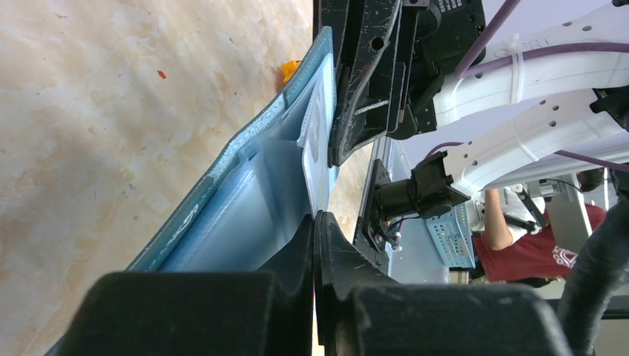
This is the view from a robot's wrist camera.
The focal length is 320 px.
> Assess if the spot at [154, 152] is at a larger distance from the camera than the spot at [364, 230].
No
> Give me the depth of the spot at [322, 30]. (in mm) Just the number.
147
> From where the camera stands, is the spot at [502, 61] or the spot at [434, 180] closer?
spot at [502, 61]
